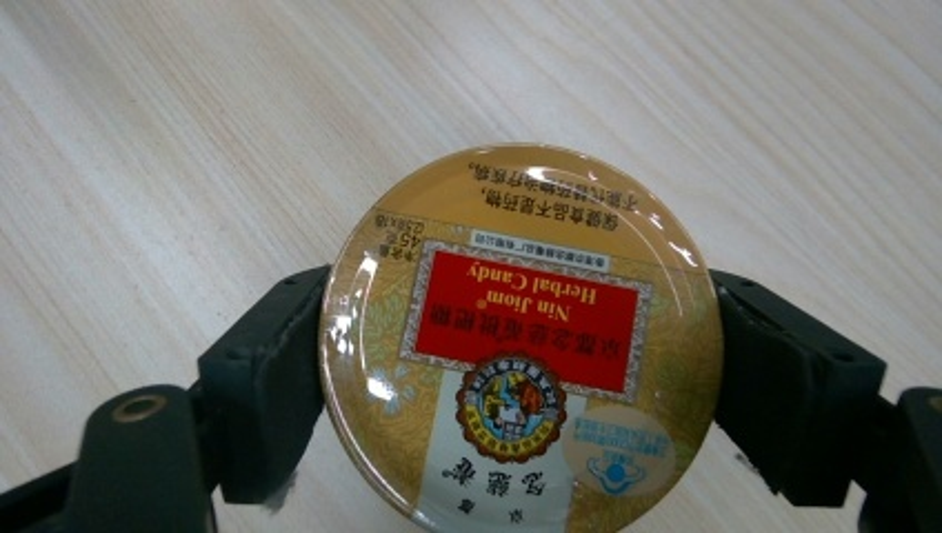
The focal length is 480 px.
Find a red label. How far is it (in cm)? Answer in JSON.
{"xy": [500, 307], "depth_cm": 7.0}
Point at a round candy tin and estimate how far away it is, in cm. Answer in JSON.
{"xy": [520, 343], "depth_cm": 6.9}
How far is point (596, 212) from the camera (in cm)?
7.2
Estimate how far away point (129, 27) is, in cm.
15.9
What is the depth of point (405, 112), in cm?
16.2
